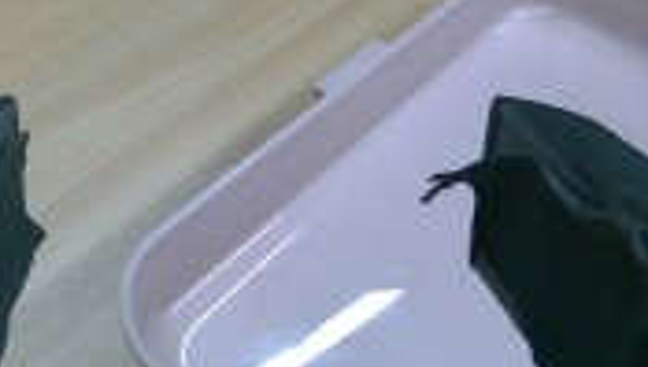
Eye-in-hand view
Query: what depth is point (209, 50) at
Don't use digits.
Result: thirty-seven centimetres
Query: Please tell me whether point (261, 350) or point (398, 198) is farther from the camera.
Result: point (398, 198)
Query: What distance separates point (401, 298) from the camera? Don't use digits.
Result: twenty-two centimetres
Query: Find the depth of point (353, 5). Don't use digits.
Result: forty-one centimetres
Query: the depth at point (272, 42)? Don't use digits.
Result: thirty-eight centimetres
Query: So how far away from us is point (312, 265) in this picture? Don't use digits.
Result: twenty-two centimetres
